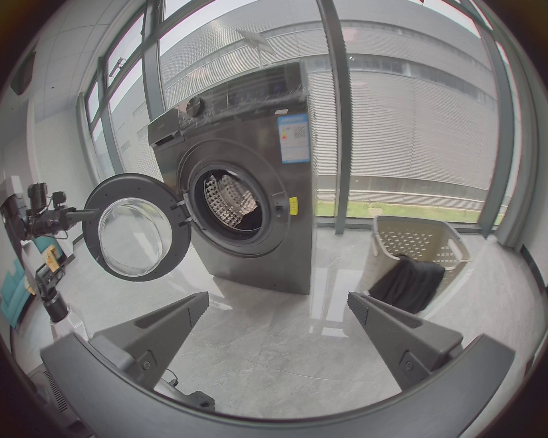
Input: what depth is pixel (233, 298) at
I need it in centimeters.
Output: Approximately 69.5 centimeters
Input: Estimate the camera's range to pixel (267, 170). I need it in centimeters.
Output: Approximately 38.7 centimeters
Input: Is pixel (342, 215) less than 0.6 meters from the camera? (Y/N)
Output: N
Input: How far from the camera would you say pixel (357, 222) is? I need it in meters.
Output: Approximately 1.018 meters
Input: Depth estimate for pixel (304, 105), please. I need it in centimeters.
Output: Approximately 27.2 centimeters
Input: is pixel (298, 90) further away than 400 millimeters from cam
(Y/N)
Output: N
